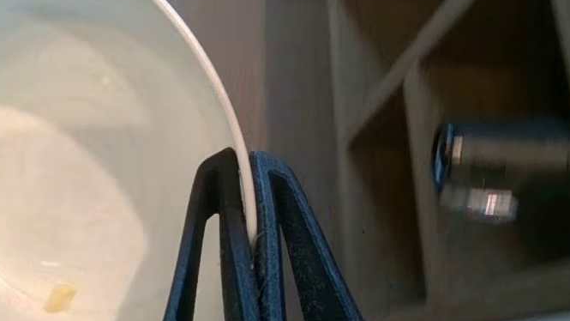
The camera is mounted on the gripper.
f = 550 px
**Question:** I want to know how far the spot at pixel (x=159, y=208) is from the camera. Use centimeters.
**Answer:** 15.7

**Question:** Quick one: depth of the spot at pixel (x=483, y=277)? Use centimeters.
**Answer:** 38.4

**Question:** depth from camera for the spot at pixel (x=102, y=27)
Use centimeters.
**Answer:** 13.7

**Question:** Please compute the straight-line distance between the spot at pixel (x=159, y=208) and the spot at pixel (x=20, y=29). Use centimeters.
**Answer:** 6.1

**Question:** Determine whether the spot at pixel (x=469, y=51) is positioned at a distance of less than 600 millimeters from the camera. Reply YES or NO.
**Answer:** YES

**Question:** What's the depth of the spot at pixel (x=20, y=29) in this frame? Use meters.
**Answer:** 0.138

